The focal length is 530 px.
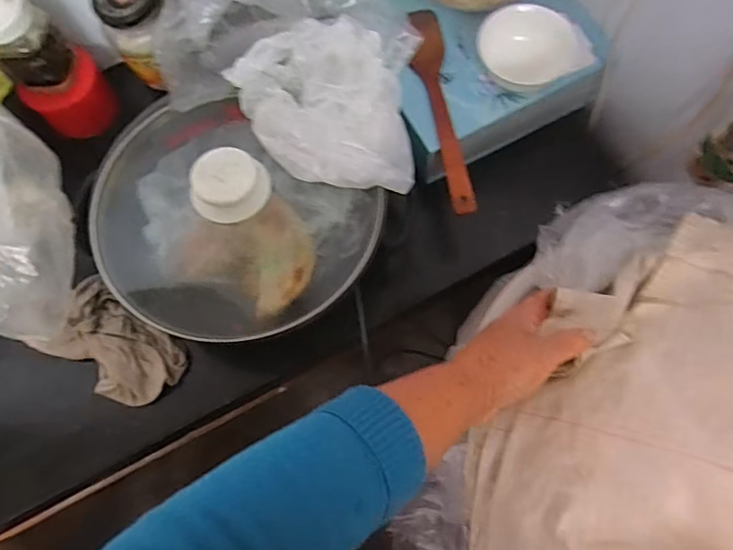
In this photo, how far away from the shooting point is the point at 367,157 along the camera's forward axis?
1.694 ft

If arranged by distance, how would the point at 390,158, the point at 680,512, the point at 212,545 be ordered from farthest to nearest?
the point at 390,158 → the point at 680,512 → the point at 212,545

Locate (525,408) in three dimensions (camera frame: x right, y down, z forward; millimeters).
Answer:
(141, 118, 462)

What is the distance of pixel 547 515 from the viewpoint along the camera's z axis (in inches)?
16.21

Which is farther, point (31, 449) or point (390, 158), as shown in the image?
point (31, 449)

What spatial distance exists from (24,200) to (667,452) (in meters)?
0.694

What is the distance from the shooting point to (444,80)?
0.682 meters

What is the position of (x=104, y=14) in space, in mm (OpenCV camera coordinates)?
(-322, -320, 675)

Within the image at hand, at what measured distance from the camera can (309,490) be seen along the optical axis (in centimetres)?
28.4

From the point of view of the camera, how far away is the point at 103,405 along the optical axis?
679mm

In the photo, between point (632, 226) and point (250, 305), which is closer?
point (632, 226)

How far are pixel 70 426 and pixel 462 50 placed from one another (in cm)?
69.9

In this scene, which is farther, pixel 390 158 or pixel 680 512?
pixel 390 158

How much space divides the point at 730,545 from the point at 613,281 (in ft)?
0.718

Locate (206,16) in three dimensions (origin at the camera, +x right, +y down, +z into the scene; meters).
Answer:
(-0.164, -0.265, 0.561)

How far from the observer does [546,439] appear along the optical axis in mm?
440

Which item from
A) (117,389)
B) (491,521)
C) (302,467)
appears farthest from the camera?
(117,389)

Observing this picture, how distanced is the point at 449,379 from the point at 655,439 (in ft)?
0.601

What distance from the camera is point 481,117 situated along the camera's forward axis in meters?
0.663

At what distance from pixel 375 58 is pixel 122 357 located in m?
0.466

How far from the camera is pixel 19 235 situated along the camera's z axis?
0.601 metres

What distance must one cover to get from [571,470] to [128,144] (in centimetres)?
59.2

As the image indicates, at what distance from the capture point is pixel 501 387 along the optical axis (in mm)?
385
